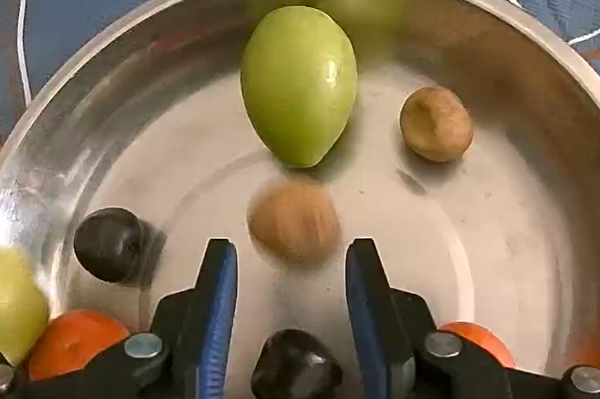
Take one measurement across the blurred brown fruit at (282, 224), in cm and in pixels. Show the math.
Physical size ≈ 3.0 cm
Opposite edges: (248, 229), (339, 218)
Apparent size = √((339 − 248)² + (229 − 218)²) = 92 px
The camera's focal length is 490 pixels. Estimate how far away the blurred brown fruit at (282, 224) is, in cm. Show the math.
Depth = focal length × physical size / apparent size = 490 × 3.0 / 92 = 16.0 cm
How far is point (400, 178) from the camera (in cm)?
16.2
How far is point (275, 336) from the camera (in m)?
0.133
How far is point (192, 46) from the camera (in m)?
0.180
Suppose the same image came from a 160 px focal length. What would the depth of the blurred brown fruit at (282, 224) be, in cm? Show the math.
Depth = focal length × physical size / apparent size = 160 × 3.0 / 92 = 5.2 cm
